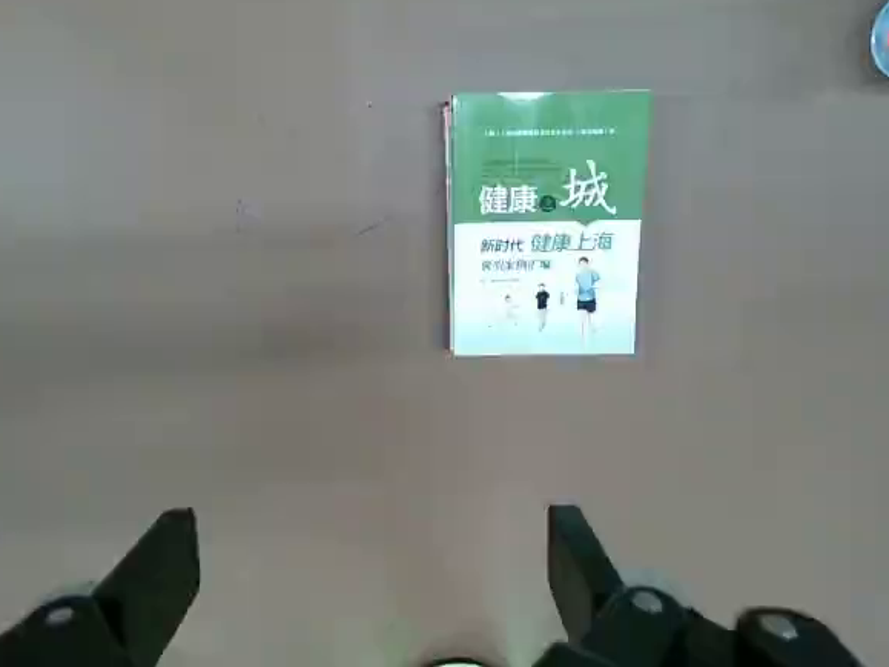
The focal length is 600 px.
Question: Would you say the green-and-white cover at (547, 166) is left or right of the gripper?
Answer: right

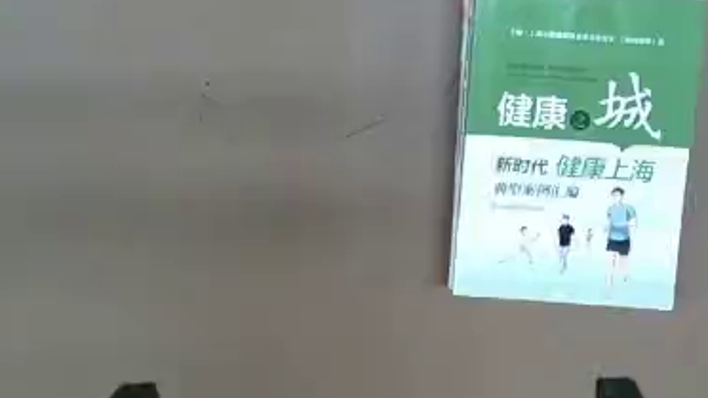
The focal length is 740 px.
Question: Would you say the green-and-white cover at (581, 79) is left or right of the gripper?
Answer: right

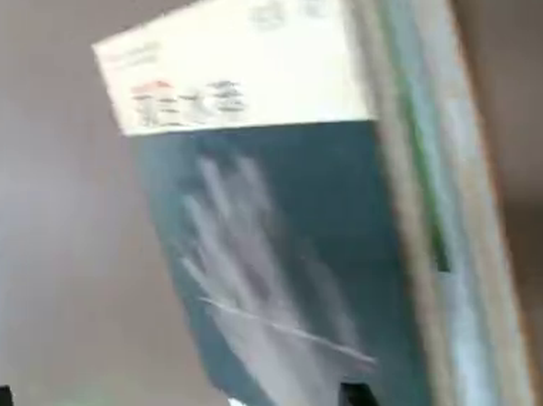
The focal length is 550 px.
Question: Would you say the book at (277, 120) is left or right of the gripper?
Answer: right

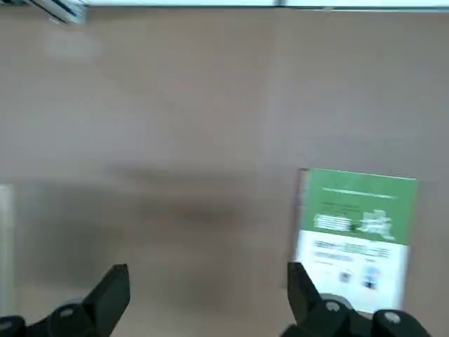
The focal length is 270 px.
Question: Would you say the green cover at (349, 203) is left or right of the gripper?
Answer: right

